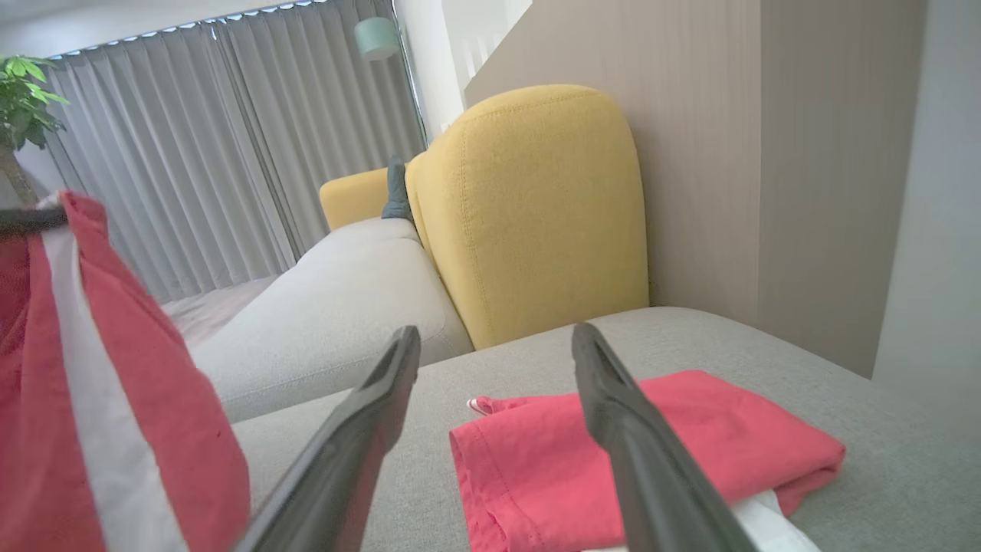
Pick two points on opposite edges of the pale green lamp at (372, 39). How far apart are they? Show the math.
True span ≈ 33.4 cm
Edges: (357, 44), (398, 32)
Span in the image = √((398 - 357)² + (44 - 32)²) = 43 px
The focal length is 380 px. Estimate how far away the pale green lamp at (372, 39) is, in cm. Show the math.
Depth = focal length × true span / span in the image = 380 × 33.4 / 43 = 295.2 cm
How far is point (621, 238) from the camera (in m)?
0.587
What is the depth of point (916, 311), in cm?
51.4
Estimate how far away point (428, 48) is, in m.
2.138
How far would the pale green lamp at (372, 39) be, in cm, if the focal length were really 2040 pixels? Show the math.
Depth = focal length × true span / span in the image = 2040 × 33.4 / 43 = 1584.6 cm
